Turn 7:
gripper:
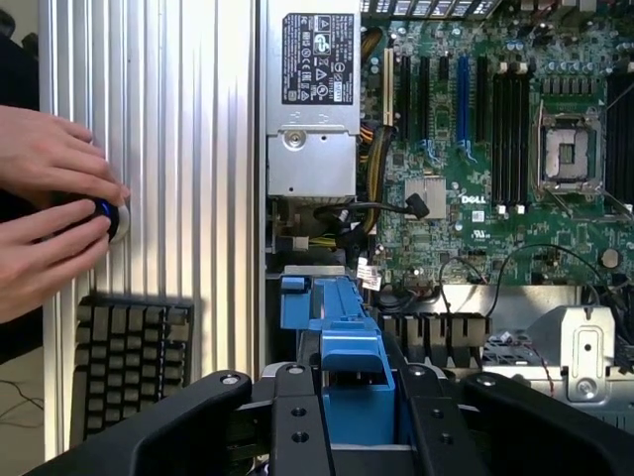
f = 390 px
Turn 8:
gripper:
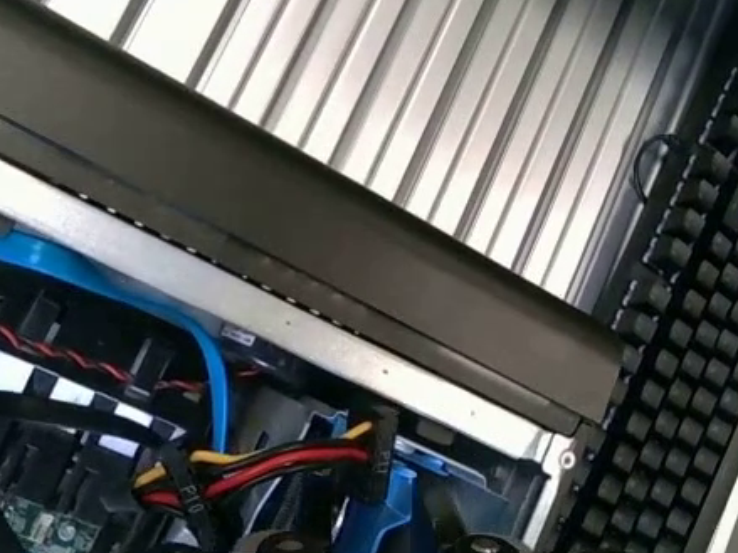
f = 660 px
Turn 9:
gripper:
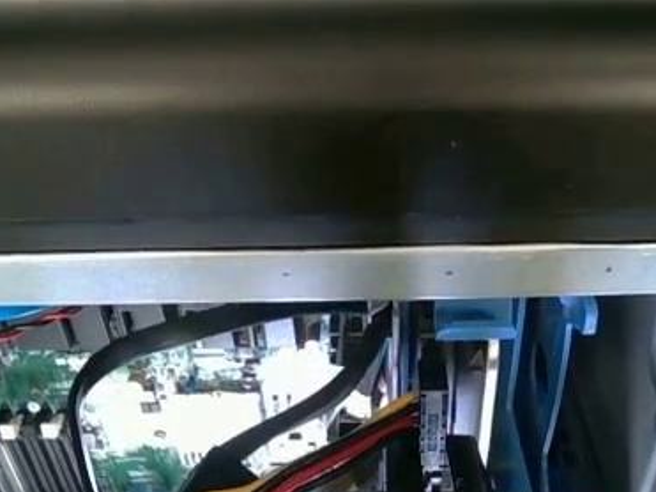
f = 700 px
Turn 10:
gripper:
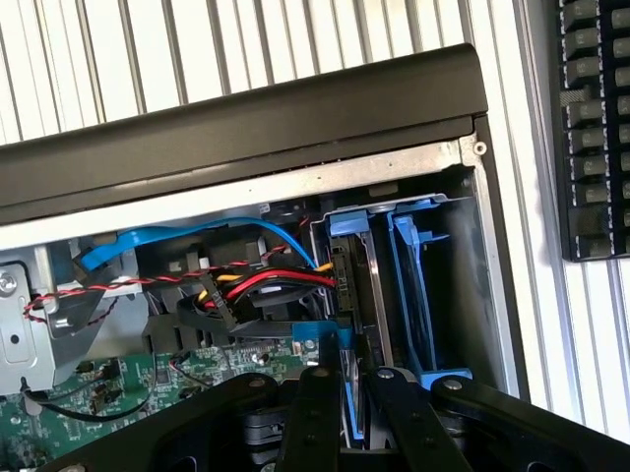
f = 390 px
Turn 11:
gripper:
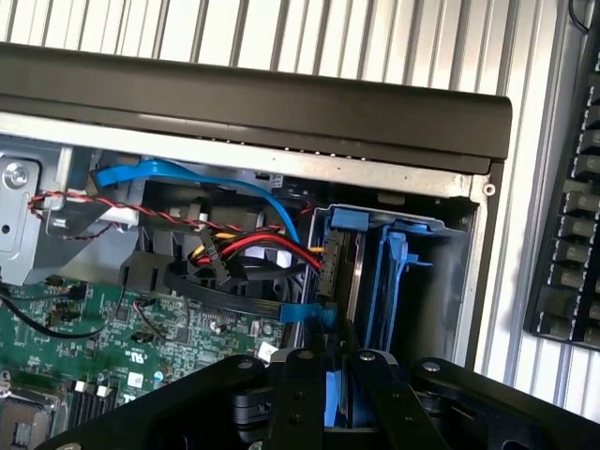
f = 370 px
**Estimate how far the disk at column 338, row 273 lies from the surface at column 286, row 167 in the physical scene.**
5.5 centimeters

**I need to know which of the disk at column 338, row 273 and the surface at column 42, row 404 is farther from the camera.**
the surface at column 42, row 404

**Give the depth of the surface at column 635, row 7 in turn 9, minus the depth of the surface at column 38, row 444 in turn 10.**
-24.5 centimeters

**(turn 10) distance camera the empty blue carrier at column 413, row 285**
19.5 centimeters

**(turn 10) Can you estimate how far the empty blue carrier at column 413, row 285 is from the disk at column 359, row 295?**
3.7 centimeters

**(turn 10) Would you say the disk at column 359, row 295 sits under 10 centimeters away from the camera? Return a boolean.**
false

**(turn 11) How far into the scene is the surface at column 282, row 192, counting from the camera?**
19.1 centimeters

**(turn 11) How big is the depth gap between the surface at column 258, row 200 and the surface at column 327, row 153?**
6.8 centimeters

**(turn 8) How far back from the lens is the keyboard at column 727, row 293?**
39.1 centimeters

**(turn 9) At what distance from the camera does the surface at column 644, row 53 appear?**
10.1 centimeters

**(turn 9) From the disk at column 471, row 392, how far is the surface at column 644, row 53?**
8.8 centimeters

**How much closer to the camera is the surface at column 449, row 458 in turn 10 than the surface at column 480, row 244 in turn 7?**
36.1 centimeters

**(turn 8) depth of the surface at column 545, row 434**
18.5 centimeters

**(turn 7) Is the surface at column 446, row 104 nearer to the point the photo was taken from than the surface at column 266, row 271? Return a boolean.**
false

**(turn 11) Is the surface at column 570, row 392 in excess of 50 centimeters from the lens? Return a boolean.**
false

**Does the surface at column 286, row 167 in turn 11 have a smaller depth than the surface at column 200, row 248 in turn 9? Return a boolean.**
false

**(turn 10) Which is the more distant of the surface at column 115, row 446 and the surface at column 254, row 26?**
the surface at column 254, row 26

